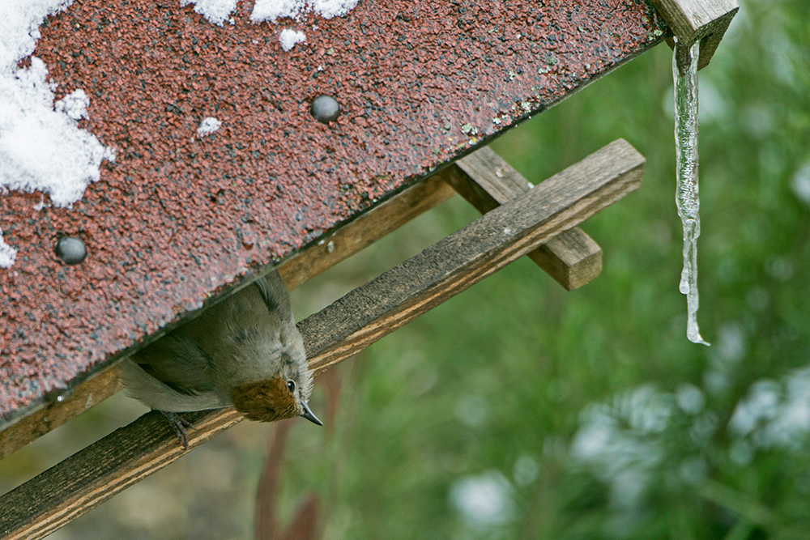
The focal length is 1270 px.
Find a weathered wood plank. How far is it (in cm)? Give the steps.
Pixel: (471, 253)
Edge pixels: (308, 350), (641, 156)
Size in the image = sqrt((641 - 308)^2 + (350 - 156)^2) = 385 px
Physical size: about 15.4 cm
Distance = focal length * physical size / size in the image = 1270 * 15.4 / 385 = 50.8 cm
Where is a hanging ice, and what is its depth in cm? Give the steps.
Pixel: (687, 174)
Edge pixels: (684, 45), (692, 342)
Size in the image = sqrt((692 - 684)^2 + (342 - 45)^2) = 297 px
Physical size: about 11.4 cm
Distance = focal length * physical size / size in the image = 1270 * 11.4 / 297 = 48.7 cm
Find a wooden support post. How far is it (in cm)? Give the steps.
Pixel: (509, 185)
Edge pixels: (460, 159), (593, 278)
Size in the image = sqrt((593 - 460)^2 + (278 - 159)^2) = 178 px
Physical size: about 7.6 cm
Distance = focal length * physical size / size in the image = 1270 * 7.6 / 178 = 54.2 cm
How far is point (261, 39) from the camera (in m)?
0.434
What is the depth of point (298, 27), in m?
0.436
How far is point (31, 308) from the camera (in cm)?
40.6
